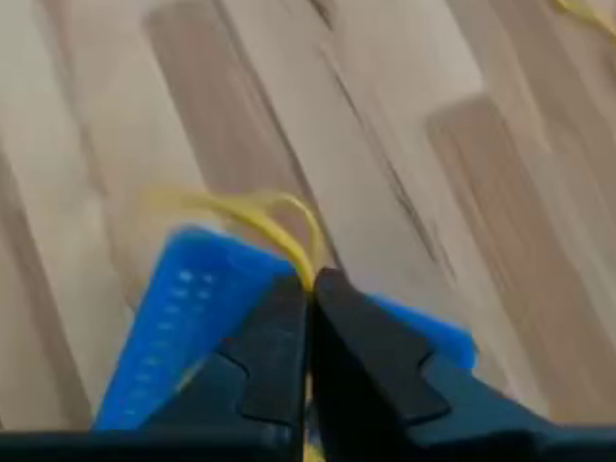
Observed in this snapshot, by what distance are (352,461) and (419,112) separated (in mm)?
219

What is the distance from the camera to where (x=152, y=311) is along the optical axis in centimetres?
22.6

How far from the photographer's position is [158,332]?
9.23 inches

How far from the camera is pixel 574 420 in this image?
26.4 cm

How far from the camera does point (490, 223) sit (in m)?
0.272

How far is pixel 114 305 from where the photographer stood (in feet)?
0.939

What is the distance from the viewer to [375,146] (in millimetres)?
278

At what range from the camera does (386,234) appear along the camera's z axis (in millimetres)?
276

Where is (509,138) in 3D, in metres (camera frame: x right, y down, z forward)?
(0.085, -0.040, 0.273)

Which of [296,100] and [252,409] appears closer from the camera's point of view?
[252,409]

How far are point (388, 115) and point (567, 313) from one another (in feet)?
0.362

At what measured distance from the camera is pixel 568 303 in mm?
267

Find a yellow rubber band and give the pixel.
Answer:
(252,211)

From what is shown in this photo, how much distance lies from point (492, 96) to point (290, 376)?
23.4 cm

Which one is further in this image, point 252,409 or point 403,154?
point 403,154

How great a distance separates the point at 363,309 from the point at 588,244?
209mm

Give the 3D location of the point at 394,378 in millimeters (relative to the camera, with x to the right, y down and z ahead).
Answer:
(9, 16, 69)

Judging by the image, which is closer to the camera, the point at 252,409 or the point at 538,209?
the point at 252,409
